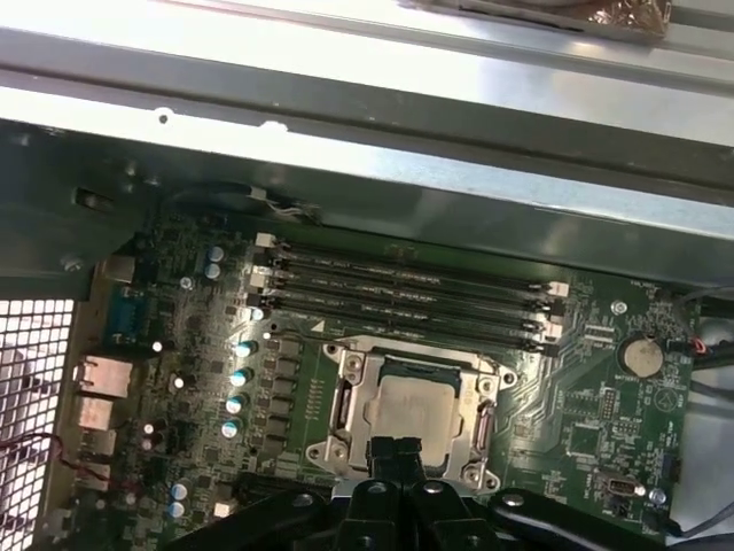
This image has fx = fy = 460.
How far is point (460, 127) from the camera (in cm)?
9.1
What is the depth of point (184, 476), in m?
0.238
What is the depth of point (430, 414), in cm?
23.0
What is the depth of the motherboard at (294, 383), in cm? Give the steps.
Real size ~ 30.6 cm
Edge pixels: (78, 378), (686, 393)
Size in the image = sqrt((686 - 78)**2 + (393 - 378)**2) = 608 px
Depth = focal length * real size / size in the image = 460 * 30.6 / 608 = 23.2 cm
